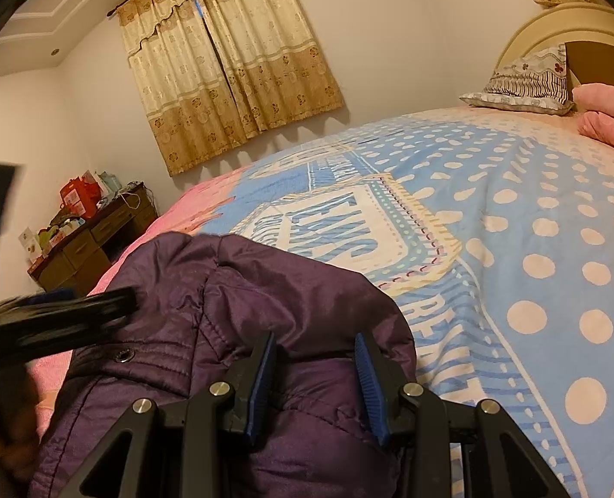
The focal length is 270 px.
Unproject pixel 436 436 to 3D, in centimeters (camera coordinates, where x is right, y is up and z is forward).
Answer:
(3.3, -4.7, 4.8)

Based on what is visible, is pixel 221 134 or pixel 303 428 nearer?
pixel 303 428

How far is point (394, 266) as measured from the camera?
21.2 cm

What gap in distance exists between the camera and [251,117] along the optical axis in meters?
1.671

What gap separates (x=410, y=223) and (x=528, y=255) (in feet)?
0.418

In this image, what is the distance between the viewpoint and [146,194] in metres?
1.891

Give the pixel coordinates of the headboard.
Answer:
(540, 26)

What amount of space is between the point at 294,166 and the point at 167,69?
1721mm

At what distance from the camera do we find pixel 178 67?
1.448 metres

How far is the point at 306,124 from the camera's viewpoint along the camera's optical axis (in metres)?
1.754

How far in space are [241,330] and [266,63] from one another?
6.321ft

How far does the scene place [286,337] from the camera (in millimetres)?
117

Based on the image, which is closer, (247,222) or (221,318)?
(221,318)

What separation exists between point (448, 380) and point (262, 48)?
2019 mm

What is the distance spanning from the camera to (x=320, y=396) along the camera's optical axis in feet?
0.305

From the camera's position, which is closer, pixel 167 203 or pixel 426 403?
pixel 426 403

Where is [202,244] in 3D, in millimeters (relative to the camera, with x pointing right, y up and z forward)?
(-79, 4, 188)

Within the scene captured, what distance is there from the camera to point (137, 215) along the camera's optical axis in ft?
5.717
